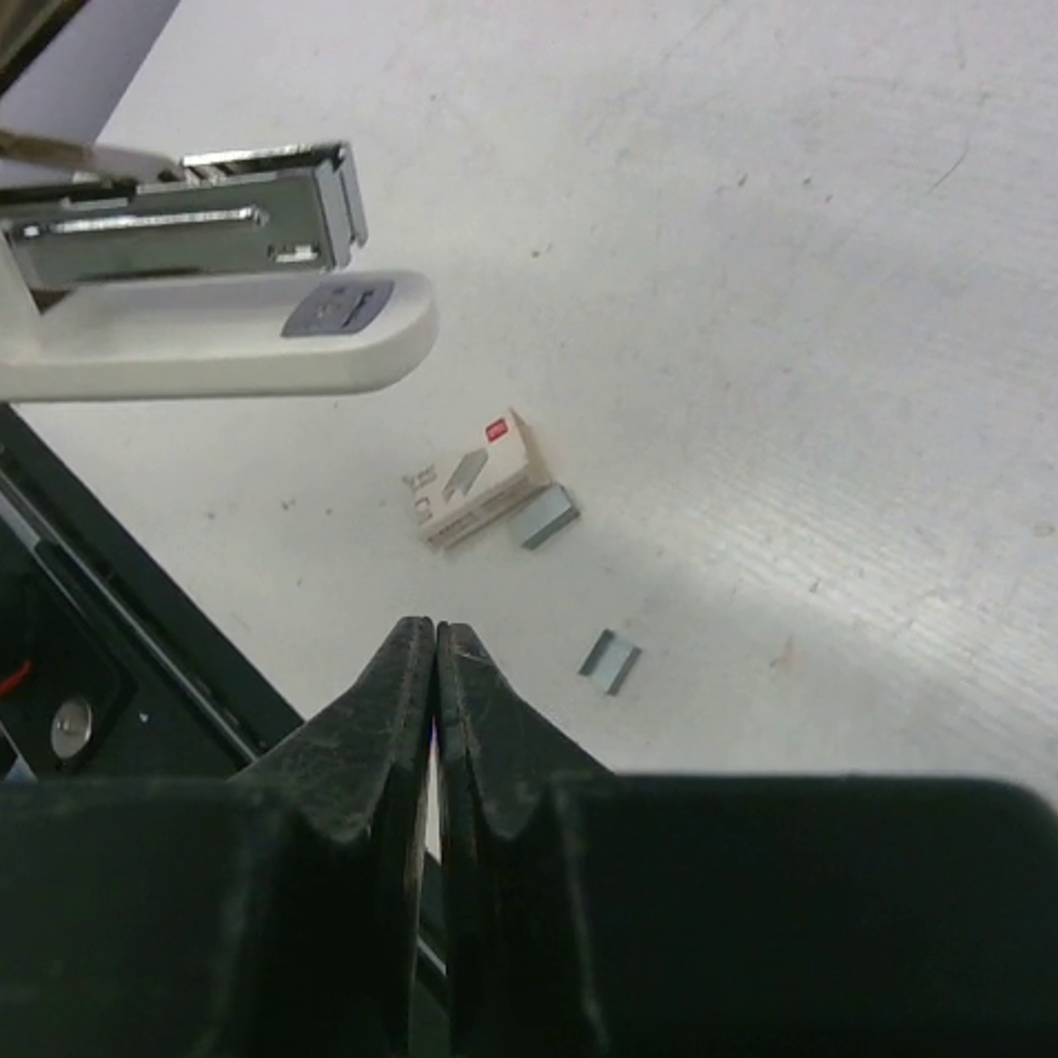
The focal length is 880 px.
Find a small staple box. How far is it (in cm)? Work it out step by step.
Position in the image: (466, 489)
Endpoints: (417, 521), (531, 445)
Apparent size = sqrt((531 - 417)^2 + (521 - 445)^2) = 137 px
True size: about 5.2 cm
Distance from the camera = focal length * true size / apparent size = 880 * 5.2 / 137 = 33.4 cm
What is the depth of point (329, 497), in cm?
38.7
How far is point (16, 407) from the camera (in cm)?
56.3
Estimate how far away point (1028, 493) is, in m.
0.24
